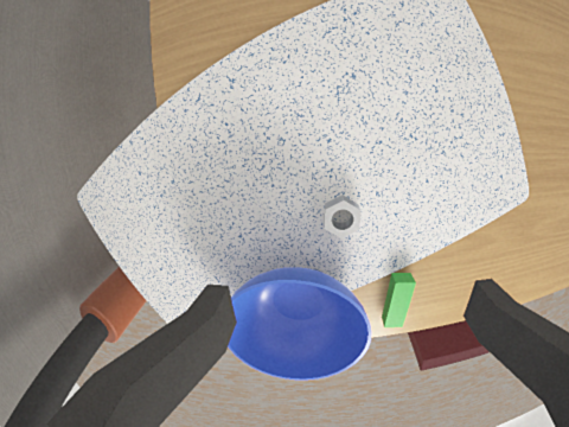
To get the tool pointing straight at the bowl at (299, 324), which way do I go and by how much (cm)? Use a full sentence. Pointing the fingers straight at the bowl calls for a shift of 4.0 centimeters to the left and 15.7 centimeters down.
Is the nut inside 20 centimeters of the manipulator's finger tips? Yep
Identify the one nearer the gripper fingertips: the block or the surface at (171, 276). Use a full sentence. If you compare the block and the surface at (171, 276), the one nearest the gripper jaws is the block.
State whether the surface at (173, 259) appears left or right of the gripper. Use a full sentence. For alignment with the surface at (173, 259), the direction of travel is left.
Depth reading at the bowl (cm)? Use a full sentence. The camera is separated from the bowl by 29.9 centimeters.
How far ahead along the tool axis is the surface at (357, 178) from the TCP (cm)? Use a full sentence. The axial distance from the jaws to the surface at (357, 178) is 15.3 centimeters.
